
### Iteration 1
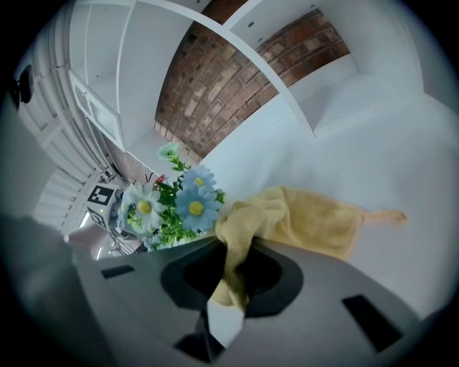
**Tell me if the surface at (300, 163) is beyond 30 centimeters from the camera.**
No


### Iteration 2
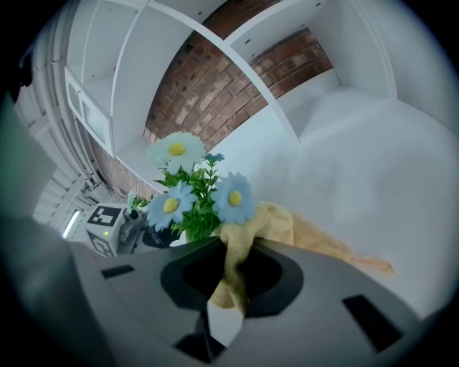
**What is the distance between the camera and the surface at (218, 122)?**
52.9 centimeters or so.

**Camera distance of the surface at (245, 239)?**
Close to 8.4 centimeters.

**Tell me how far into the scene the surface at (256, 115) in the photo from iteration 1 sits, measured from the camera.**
Roughly 39.1 centimeters.

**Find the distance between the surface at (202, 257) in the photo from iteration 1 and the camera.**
The surface at (202, 257) in the photo from iteration 1 sits about 6.4 centimeters away.

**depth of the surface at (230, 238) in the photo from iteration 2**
About 8.5 centimeters from the camera.

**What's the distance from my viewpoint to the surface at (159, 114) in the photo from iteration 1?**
Somewhere near 59.2 centimeters.

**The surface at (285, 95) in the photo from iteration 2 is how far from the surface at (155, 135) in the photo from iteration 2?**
The distance is about 84.5 centimeters.

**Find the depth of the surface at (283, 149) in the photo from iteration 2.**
It's roughly 24.9 centimeters from the lens.

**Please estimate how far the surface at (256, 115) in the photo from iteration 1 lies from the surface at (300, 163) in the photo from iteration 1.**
Estimated: 31.7 centimeters.

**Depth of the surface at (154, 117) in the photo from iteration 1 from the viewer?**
Maybe 55.3 centimeters.

